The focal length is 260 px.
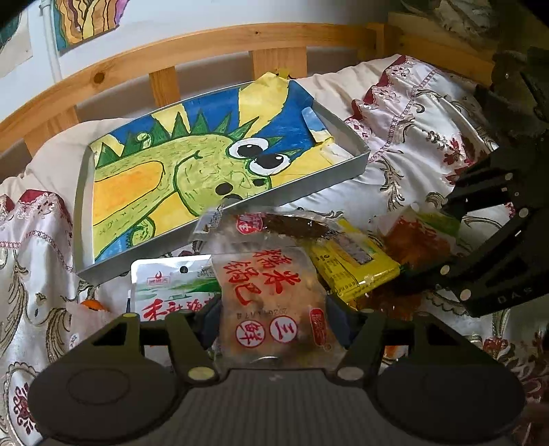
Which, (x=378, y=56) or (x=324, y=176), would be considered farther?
(x=378, y=56)

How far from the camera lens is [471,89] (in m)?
0.292

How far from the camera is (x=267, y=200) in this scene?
0.250 m

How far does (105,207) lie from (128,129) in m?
0.146

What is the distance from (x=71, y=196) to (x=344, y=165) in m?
0.359

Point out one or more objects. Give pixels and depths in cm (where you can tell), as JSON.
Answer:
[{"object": "clear rice-cracker pack", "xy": [275, 302]}, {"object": "tray", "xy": [357, 161], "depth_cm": 26.7}, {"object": "dark-meat packet", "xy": [295, 225], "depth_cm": 21.4}, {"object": "dinosaur drawing", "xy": [191, 165], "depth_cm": 31.1}, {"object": "white pouch", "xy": [164, 292], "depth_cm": 18.8}, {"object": "wooden bed rail", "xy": [210, 42], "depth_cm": 32.5}]

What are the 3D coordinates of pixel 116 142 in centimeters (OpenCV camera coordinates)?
(-25.8, -15.5, 33.0)

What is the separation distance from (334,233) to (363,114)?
0.239 m

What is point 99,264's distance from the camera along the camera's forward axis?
20.4 centimetres

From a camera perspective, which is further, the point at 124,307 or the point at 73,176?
the point at 73,176

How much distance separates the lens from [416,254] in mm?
177

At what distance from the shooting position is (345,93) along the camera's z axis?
1.203 ft

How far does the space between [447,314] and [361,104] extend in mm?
320

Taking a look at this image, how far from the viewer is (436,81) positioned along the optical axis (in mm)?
319

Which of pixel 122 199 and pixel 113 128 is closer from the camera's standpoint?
pixel 122 199

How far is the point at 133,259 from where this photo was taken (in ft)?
0.730

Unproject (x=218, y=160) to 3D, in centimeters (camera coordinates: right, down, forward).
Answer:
(-7.5, -10.2, 31.4)

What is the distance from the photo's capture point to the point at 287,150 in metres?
0.318
